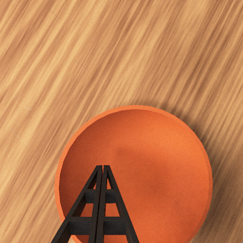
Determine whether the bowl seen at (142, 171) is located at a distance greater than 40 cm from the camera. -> no
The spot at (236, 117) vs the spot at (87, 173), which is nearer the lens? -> spot at (87, 173)
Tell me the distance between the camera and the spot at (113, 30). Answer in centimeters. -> 17.8
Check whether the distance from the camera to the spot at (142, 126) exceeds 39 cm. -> no
